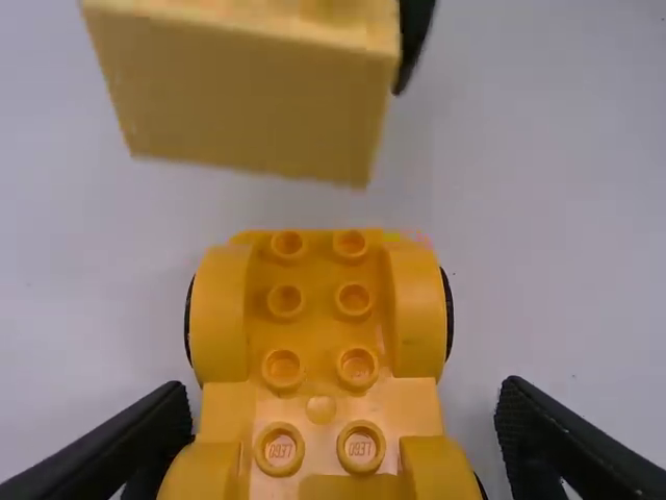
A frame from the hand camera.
left/right distance from the fingertips to the yellow block at pixel (269, 85)
Report lengths in centimetres. Answer: About 0.8 cm left, I think.
on the wrist cam picture how far up or down is the yellow block at pixel (269, 85) from where the fingers aim
Report lengths in centimetres. Answer: Looks like 7.0 cm up.
